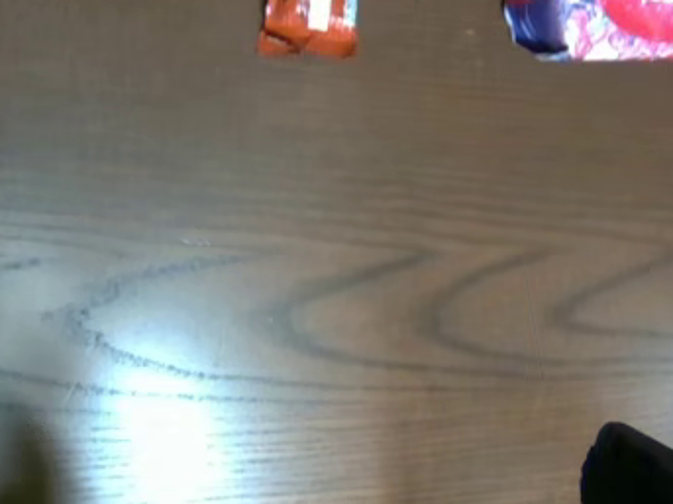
Tell me if pixel (103, 304) is farther away than pixel (530, 416). Format: JSON -> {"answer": false}
Say which is more distant from the camera: pixel (605, 365) or pixel (291, 271). Format: JSON -> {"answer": "pixel (605, 365)"}
Using depth, how far is pixel (605, 365) from pixel (259, 289) (millimetres)? Format: JSON -> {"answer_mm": 255}
How far from the camera would you say pixel (259, 289) is (millimetres)? Format: JSON -> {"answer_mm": 363}
distance from camera to pixel (173, 238) (millimetres)? Format: JSON -> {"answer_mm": 339}
Where along the depth axis is pixel (285, 81), counting from the camera (millimetres)? Format: JSON -> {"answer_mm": 337}
